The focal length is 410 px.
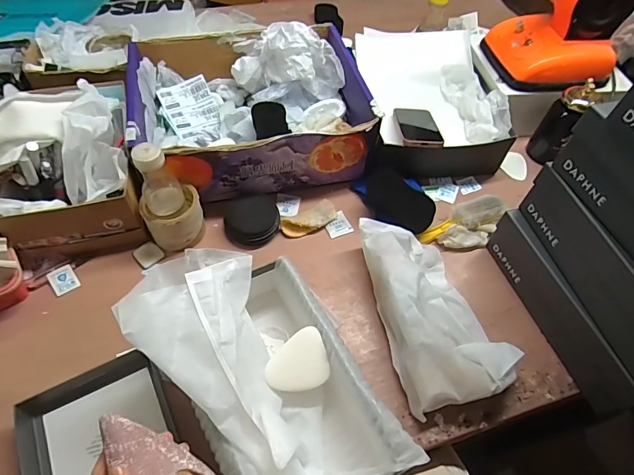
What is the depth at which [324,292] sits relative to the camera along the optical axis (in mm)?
647

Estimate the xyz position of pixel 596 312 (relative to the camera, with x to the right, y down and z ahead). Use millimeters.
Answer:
(358, 96, 519)

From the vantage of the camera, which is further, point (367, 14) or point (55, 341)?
point (367, 14)

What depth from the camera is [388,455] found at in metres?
0.437

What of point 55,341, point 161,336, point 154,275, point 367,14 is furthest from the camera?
point 367,14

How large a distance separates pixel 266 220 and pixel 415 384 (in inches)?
13.42

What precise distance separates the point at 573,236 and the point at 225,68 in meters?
0.695

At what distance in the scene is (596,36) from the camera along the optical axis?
2.434ft

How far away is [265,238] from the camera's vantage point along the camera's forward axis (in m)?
0.686

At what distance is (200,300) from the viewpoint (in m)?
0.457

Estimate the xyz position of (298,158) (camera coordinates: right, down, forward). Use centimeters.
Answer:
(-3.1, -13.4, 68.6)

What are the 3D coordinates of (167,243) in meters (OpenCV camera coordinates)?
(-0.245, 0.009, 0.664)

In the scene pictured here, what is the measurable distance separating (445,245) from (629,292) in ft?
0.885

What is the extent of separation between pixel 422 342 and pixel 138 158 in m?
0.444

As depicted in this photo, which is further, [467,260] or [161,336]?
[467,260]

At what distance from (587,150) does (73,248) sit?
739mm

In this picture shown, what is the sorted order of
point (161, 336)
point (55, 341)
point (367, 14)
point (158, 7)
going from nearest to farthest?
point (161, 336)
point (55, 341)
point (158, 7)
point (367, 14)

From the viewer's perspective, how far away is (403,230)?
0.654 metres

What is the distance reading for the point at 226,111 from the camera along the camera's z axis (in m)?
0.813

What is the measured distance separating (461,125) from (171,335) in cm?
65.3

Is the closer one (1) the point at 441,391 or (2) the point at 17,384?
(1) the point at 441,391

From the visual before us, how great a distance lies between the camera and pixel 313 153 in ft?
2.249

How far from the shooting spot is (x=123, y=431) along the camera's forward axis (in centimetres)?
30.4
